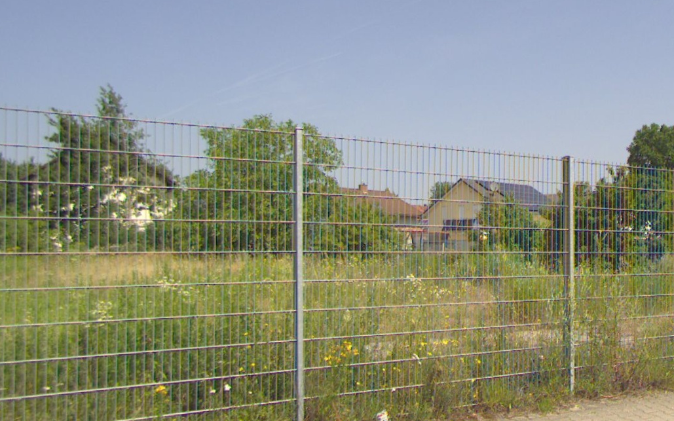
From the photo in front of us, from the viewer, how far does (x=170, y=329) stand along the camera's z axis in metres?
5.35

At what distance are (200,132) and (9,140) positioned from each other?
28.3 metres

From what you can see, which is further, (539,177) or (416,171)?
(539,177)

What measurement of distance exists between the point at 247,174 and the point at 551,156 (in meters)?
23.8

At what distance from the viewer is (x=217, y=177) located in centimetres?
2912

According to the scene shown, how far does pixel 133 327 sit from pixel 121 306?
2.56 ft

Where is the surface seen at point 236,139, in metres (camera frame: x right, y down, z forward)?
(-4.23, -2.97, 29.53)

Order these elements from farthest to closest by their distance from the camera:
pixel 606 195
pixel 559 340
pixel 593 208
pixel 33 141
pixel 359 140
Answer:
pixel 593 208 → pixel 606 195 → pixel 559 340 → pixel 359 140 → pixel 33 141

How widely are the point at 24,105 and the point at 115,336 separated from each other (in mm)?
2056

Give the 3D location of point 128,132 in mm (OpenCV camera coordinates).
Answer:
(-13223, -4836, 45498)

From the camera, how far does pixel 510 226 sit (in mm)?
19063

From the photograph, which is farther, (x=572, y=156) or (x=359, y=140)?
(x=572, y=156)

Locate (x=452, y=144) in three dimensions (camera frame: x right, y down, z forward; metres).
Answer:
(0.93, -0.52, 5.13)

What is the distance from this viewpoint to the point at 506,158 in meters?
5.22

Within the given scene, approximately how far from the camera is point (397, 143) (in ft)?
16.5

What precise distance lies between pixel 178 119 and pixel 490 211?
15.9 m

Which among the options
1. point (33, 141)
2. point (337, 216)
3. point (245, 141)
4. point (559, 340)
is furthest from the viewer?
point (245, 141)

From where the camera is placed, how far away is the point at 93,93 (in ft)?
147

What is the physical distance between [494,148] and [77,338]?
356 cm

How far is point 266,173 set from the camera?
2823 centimetres

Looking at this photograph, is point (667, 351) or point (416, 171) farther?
point (667, 351)

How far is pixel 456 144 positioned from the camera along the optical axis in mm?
5089

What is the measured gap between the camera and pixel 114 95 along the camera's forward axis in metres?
44.6
